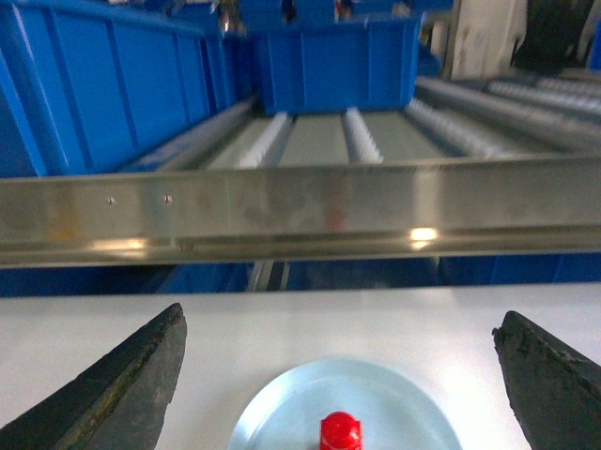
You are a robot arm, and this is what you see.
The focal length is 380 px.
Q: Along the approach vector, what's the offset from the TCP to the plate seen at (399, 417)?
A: About 12.4 centimetres.
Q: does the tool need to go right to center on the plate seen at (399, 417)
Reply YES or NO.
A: YES.
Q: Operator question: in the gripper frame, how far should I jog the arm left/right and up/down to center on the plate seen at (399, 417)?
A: 7.0 centimetres right and 23.0 centimetres down.
